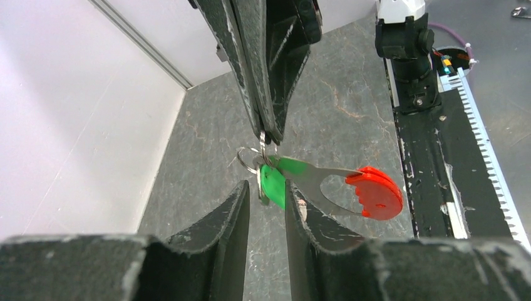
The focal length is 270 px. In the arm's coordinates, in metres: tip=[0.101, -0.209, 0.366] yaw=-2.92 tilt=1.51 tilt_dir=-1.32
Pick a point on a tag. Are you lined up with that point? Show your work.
Tag: at (272, 178)
Going straight down, the gripper lands at: (268, 187)
Error right in the image ~ 0.001 m
Error up in the image ~ 0.006 m
Image right, in the arm's axes = (cos(yaw), sin(yaw)) = (cos(-2.92), sin(-2.92)) = (-0.976, -0.220)
Image up, in the arm's axes = (-sin(yaw), cos(yaw)) = (0.220, -0.976)
Move = error right * image right + error up * image up = 0.001 * (-0.976, -0.220) + 0.006 * (0.220, -0.976) = (0.000, -0.006) m
Target = tip + move = (0.101, -0.209) + (0.000, -0.006) = (0.101, -0.215) m
Distance to move = sqrt(0.000**2 + (-0.006)**2) = 0.006 m
Lined up (within 0.02 m)? 0.006 < 0.02, so yes
